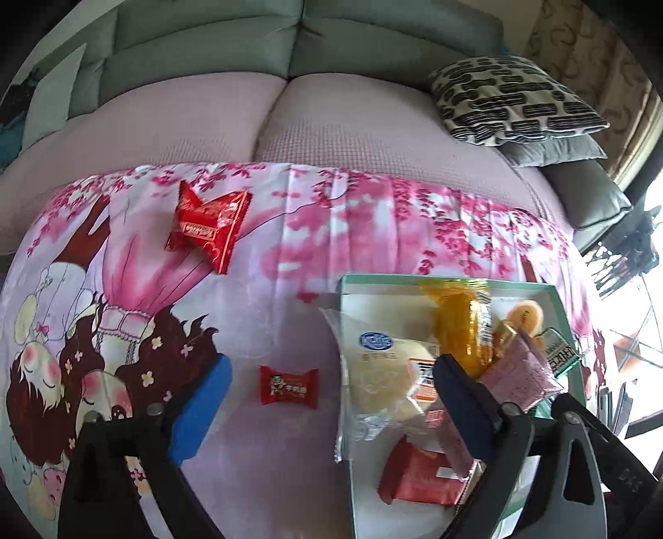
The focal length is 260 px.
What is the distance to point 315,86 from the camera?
0.488 meters

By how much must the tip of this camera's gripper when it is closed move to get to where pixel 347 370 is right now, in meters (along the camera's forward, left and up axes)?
(0.004, -0.009, -0.012)

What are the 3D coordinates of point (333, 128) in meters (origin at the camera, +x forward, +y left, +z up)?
(0.360, -0.005, 0.257)

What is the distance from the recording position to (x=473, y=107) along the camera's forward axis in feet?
1.185

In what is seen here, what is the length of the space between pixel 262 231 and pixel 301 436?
0.596 ft

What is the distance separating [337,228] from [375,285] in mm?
77

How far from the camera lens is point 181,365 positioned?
0.167 m

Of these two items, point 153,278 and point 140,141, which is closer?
point 153,278

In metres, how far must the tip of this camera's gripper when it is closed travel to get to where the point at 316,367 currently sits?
0.060

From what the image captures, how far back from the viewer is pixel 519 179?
0.399 meters

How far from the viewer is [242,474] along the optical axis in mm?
136

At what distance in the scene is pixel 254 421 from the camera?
6.22 inches

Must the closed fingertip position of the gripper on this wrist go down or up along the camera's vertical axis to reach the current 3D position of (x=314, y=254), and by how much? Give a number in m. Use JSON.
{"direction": "up", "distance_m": 0.063}

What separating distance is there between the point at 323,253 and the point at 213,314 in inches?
4.35

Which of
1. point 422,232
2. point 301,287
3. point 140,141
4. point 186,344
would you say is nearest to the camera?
point 186,344

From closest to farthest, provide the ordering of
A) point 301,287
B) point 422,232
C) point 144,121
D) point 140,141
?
1. point 301,287
2. point 422,232
3. point 140,141
4. point 144,121

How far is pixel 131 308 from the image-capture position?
17.7cm

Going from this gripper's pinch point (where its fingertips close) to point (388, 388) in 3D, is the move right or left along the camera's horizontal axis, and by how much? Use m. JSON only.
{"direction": "right", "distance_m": 0.031}

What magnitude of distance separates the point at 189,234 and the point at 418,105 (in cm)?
56.5

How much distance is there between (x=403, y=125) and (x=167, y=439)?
518 mm

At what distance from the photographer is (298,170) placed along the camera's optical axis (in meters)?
0.293

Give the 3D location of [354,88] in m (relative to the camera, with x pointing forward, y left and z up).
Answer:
(0.487, -0.059, 0.486)

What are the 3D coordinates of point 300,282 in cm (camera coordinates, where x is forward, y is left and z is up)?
(21.6, 2.6, 0.2)

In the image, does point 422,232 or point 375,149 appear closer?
point 422,232

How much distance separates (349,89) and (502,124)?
1.173ft

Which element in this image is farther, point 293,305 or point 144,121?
point 144,121

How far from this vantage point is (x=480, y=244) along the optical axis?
10.92 inches
